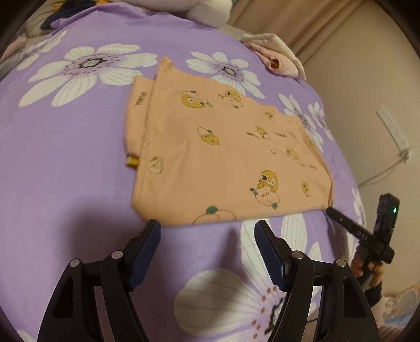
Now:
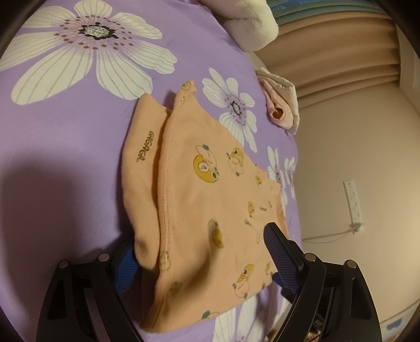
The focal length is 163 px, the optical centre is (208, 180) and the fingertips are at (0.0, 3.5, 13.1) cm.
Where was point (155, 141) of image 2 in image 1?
[147, 95]
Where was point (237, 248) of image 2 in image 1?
[245, 155]
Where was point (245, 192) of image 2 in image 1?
[250, 119]
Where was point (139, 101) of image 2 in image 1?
[132, 82]
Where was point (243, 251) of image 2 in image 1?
[254, 157]
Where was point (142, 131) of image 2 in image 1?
[136, 93]
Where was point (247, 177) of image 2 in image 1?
[250, 111]
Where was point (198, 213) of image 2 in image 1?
[185, 122]
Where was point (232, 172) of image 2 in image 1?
[229, 106]
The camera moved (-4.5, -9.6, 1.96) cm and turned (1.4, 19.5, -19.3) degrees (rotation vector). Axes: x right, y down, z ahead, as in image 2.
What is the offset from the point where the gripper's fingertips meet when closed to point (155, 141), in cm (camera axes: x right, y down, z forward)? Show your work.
Match in image 1: (147, 95)
Lens distortion: too large to triangulate
Depth by eye ≈ 12.2 cm
Right of the camera ≈ -4.3 cm
Down from the camera ≈ -3.1 cm
Offset = (right, down, depth) − fingertips = (-4.3, -3.1, 12.2) − (0.0, 3.5, 13.1) = (-4.3, -6.6, -0.9) cm
Between the fingers? no
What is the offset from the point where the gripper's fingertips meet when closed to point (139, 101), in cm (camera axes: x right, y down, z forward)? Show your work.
Match in image 1: (132, 82)
Lens distortion: too large to triangulate
Depth by eye ≈ 12.0 cm
Right of the camera ≈ -6.1 cm
Down from the camera ≈ -6.9 cm
Offset = (right, down, depth) − fingertips = (-6.1, -6.9, 12.0) − (0.0, 3.5, 13.1) = (-6.1, -10.4, -1.1) cm
Between the fingers? no
